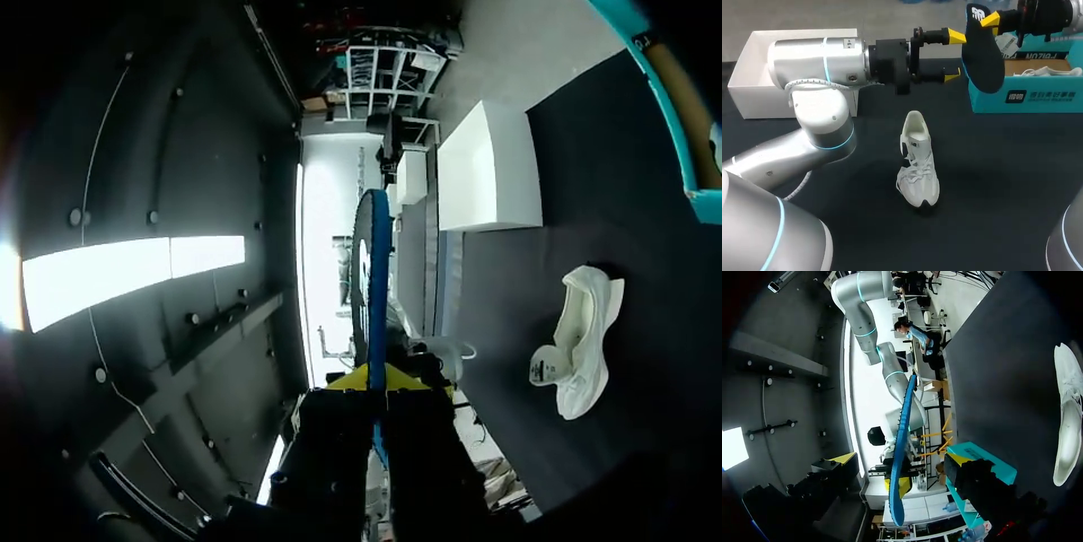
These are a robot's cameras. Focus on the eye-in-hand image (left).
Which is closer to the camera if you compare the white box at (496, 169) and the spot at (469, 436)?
The white box at (496, 169).
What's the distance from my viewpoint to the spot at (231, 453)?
240.7 centimeters.
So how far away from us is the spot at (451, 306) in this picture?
108.3 centimeters.
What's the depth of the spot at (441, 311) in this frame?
126.0 centimeters.
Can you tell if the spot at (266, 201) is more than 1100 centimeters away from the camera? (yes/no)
No.
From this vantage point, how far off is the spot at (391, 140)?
308.1 centimeters.
